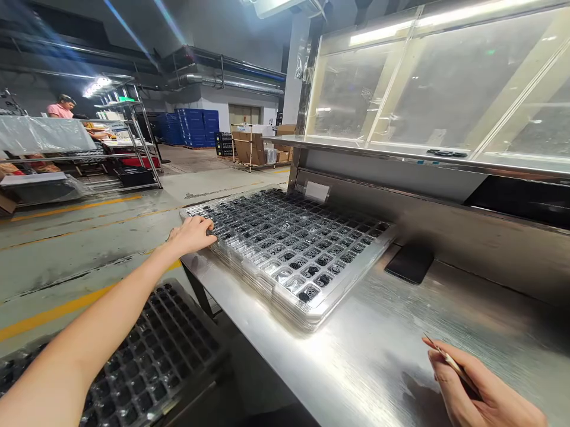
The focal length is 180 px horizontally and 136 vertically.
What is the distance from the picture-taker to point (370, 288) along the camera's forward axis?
46.7 cm

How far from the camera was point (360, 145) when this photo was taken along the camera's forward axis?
53.9 centimetres

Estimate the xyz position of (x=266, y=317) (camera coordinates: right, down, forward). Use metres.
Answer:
(-0.038, 0.271, 0.367)

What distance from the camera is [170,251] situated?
14.54 inches

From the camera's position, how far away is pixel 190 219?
47.6cm

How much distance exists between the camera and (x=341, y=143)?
0.59 metres

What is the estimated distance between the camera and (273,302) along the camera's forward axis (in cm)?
40.0

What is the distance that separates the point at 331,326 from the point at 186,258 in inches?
15.98

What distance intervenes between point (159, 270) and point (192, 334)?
0.52 meters

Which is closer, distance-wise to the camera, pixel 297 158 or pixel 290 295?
pixel 290 295

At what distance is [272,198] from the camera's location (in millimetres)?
739

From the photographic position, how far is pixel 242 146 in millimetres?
3786

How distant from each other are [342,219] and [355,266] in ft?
0.73

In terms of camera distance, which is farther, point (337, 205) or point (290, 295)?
point (337, 205)

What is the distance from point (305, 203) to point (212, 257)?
15.99 inches

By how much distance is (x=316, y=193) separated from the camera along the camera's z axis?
0.74m

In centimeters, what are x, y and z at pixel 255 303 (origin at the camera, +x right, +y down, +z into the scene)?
(-6.4, 25.4, 39.5)

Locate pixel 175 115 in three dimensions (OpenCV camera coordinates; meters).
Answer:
(-3.872, -4.595, 6.067)

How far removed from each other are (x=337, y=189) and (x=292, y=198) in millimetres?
176

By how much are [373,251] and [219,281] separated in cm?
39.5
